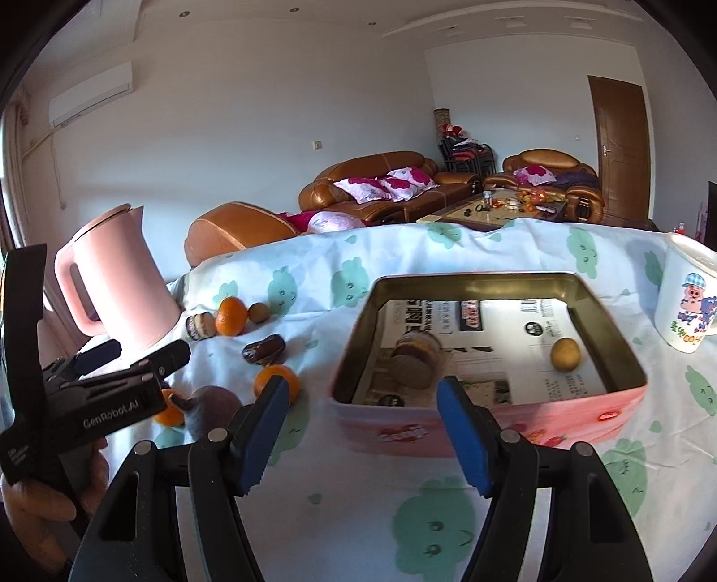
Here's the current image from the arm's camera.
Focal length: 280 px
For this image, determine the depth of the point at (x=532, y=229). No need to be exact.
0.3 m.
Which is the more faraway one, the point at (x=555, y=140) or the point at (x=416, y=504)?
The point at (x=555, y=140).
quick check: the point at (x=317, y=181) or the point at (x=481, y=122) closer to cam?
The point at (x=317, y=181).
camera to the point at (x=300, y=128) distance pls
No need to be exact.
2.3 m.
